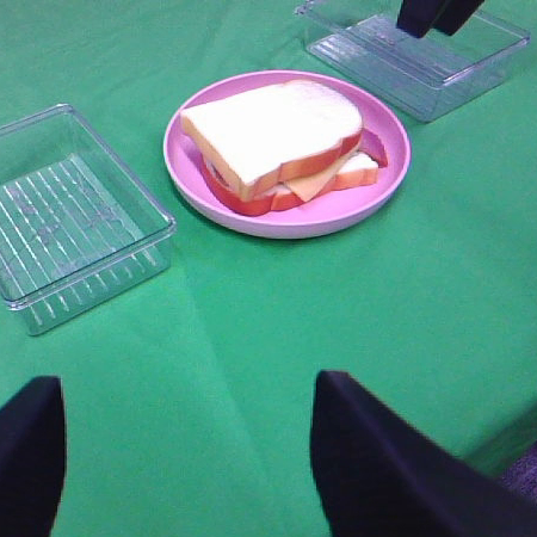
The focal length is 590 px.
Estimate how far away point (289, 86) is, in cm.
53.4
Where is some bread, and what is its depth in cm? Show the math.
Position in the image: (267, 136)
Opposite edges: (208, 159), (361, 116)
Size in the image = √((361 − 208)² + (159 − 116)²) = 159 px
Actual size ≈ 13.4 cm
Depth = focal length × actual size / size in the image = 590 × 13.4 / 159 = 49.7 cm
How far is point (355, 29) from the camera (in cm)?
68.7
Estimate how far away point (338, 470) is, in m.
0.105
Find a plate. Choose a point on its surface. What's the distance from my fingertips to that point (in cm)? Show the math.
Where the fingertips would meet: pixel (184, 415), depth ≈ 12.1 cm
Plate: pixel (334, 211), depth ≈ 49.3 cm
Ahead = object depth − fingertip depth = 49.3 − 12.1 = 37.2 cm
Right of the fingertips ≈ 12.5 cm
Down from the fingertips ≈ -7.3 cm
Total distance = √(ahead² + right² + down²) = √(37.2² + 12.5² + (-7.3)²) = 39.9 cm
